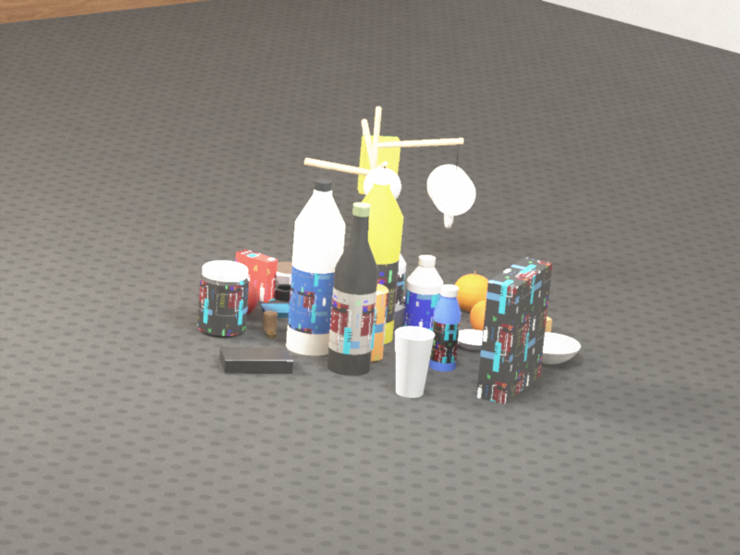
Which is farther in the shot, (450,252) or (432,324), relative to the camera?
(450,252)

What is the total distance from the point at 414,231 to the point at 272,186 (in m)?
0.404

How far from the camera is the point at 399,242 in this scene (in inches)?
169.61

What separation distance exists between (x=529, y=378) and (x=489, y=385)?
4.70 inches

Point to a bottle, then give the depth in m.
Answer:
[446, 330], 4.218 m

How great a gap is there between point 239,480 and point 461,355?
743 mm

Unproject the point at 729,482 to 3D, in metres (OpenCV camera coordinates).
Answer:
(0.579, 0.330, 3.859)

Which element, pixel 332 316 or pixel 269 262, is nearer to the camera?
pixel 332 316

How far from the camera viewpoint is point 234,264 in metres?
4.337

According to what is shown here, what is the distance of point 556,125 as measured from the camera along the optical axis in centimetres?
599.7

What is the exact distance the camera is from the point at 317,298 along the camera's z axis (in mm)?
4231

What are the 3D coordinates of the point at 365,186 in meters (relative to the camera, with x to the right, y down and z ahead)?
(-0.008, -0.171, 4.493)

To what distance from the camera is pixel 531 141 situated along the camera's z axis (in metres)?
5.820

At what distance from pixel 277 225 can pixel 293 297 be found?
76.2 cm

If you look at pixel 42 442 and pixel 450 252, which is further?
pixel 450 252

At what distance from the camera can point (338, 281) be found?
13.598 feet

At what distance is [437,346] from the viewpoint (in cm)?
423.1

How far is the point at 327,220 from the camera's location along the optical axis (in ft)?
13.774
